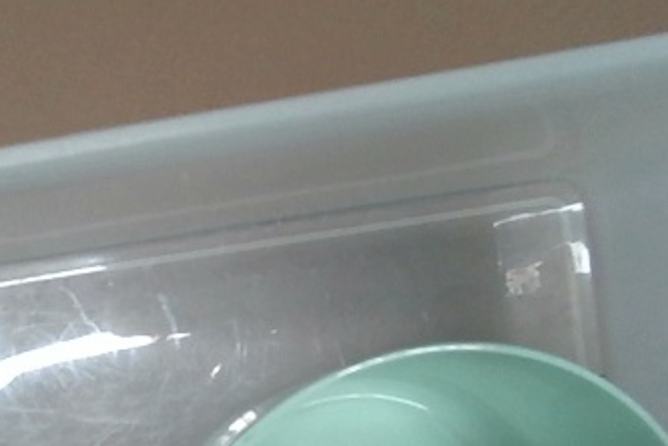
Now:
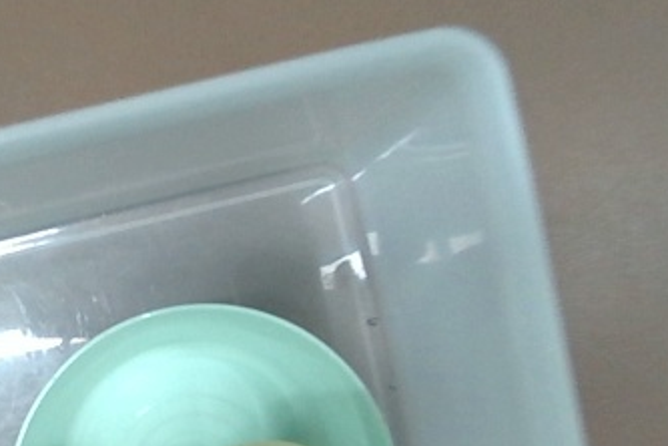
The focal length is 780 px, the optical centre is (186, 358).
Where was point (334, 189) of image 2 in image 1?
[565, 212]
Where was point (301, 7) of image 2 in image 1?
out of view
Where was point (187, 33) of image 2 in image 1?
[401, 7]
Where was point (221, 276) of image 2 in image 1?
[414, 307]
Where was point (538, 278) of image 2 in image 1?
out of view
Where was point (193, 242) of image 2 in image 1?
[384, 262]
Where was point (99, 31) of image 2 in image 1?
[294, 0]
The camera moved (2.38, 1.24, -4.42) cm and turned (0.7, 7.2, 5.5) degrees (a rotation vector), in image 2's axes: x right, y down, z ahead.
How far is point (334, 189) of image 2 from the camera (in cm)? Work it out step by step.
Match in image 1: (565, 212)
Lens distortion: small
Without the rotation = (565, 212) rotated by (-0.7, -7.2, -5.5) degrees = (436, 200)
Disparity in x = 436 - 334 = 102 px
Pixels from centre = 436 - 186 = 250 px
Depth = (focal length · move right - pixels from centre · move ahead) / disparity = (780 · 2.38 - 250 · (-4.42)) / 102 = (1856.4 - (-1105)) / 102 = 2961.4 / 102 = 29.0 cm
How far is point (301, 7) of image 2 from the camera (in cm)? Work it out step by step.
Match in image 1: out of view, so can't triangulate
Depth by eye ≈ 28.3 cm
